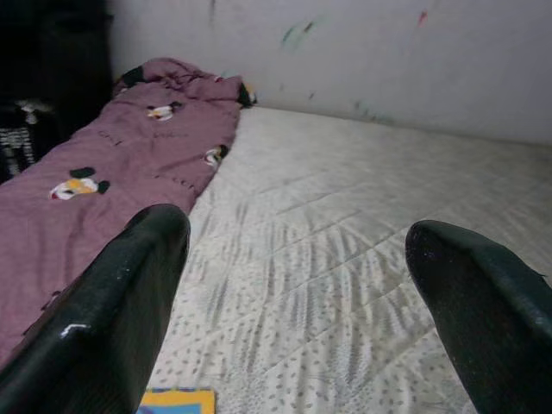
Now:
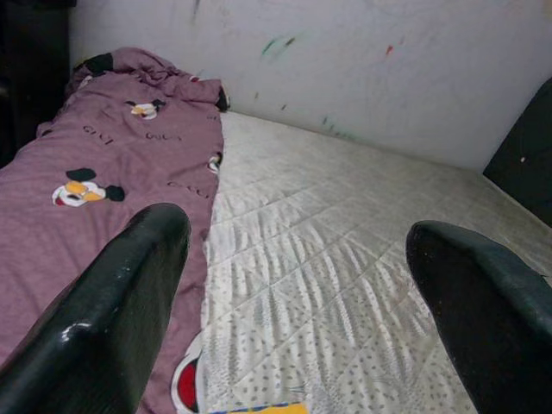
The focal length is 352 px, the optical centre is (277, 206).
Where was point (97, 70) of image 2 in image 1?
[131, 82]
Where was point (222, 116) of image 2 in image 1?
[243, 111]
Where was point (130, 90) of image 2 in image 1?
[153, 96]
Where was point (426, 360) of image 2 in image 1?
[391, 360]
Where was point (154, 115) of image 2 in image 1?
[170, 116]
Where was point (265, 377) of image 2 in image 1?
[184, 361]
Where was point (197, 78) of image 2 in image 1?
[221, 78]
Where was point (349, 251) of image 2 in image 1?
[338, 238]
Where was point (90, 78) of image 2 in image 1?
[125, 90]
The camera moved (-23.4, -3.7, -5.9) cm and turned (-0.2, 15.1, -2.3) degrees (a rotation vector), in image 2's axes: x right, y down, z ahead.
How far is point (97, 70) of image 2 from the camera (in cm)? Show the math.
Same point in image 1: (131, 82)
Lens distortion: small
With the camera's turn undone = (131, 82) rotated by (0.2, -15.1, 2.3) degrees = (12, 51)
Parallax in x = 12 - 97 = -85 px
Pixels from centre = 12 - 277 = -265 px
Depth = (focal length × move right - pixels from centre × move ahead) / parallax = (352 × (-23.4) - (-265) × (-5.9)) / (-85) = (-8236.8 - 1563.5) / (-85) = -9800.3 / (-85) = 115.3 cm
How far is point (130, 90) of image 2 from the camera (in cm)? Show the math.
Same point in image 1: (153, 96)
Lens distortion: small
With the camera's turn undone = (153, 96) rotated by (0.2, -15.1, 2.3) degrees = (40, 71)
Parallax in x = 40 - 130 = -90 px
Pixels from centre = 40 - 277 = -237 px
Depth = (focal length × move right - pixels from centre × move ahead) / parallax = (352 × (-23.4) - (-237) × (-5.9)) / (-90) = (-8236.8 - 1398.3) / (-90) = -9635.1 / (-90) = 107.1 cm
